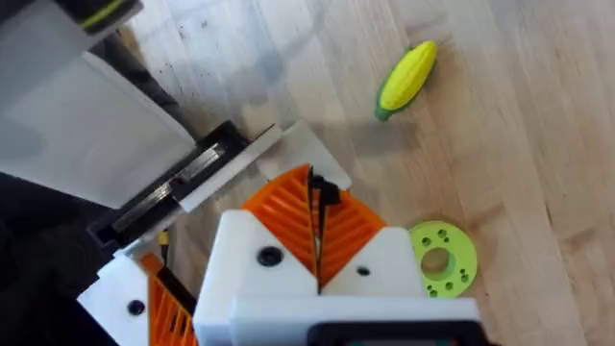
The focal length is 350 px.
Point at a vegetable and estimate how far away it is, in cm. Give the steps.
Position in the image: (405, 78)
Endpoints: (378, 119), (433, 41)
Apparent size = sqrt((433 - 378)**2 + (119 - 41)**2) = 95 px
Real size ~ 9.4 cm
Depth = focal length * real size / apparent size = 350 * 9.4 / 95 = 34.6 cm
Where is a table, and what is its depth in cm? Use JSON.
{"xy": [538, 144], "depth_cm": 38.7}
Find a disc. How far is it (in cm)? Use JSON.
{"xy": [442, 259], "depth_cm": 39.8}
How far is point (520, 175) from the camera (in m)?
0.390
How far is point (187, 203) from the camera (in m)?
0.198
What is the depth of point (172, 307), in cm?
22.2
